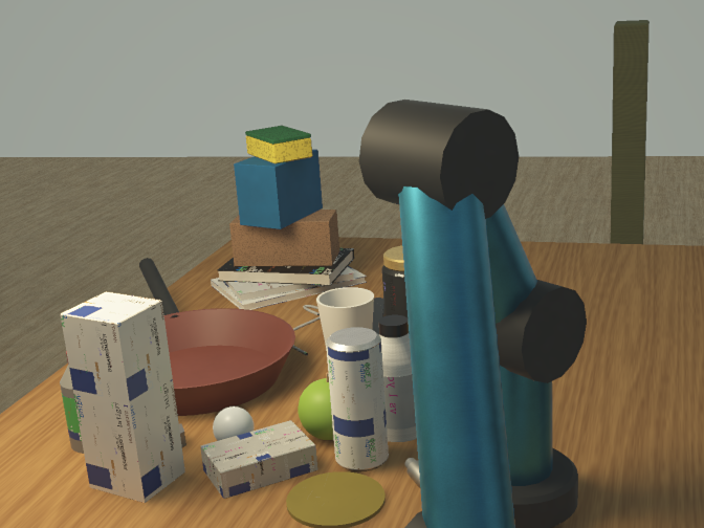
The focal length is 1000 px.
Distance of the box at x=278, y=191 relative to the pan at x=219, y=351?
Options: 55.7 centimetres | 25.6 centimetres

25.6 centimetres

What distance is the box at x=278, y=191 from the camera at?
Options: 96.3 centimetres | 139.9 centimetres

139.9 centimetres

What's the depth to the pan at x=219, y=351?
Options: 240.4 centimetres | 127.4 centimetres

127.4 centimetres

